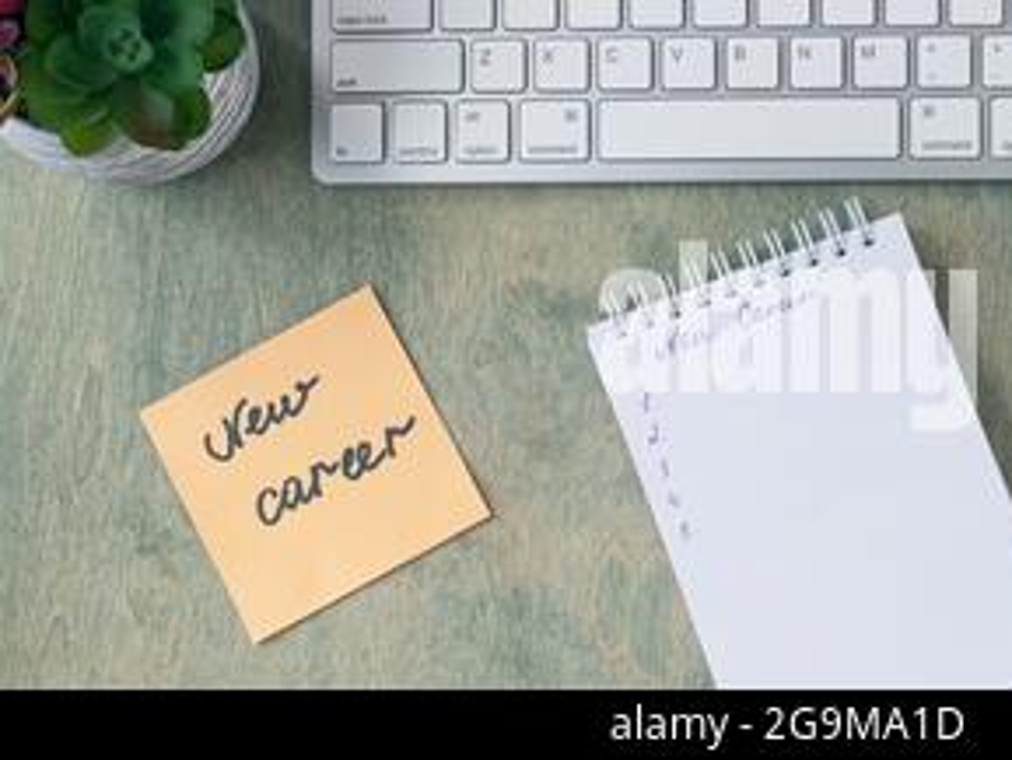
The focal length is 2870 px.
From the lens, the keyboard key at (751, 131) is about 846 mm away.
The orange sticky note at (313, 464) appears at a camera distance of 849 mm.
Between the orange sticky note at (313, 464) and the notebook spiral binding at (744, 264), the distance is 140 mm.
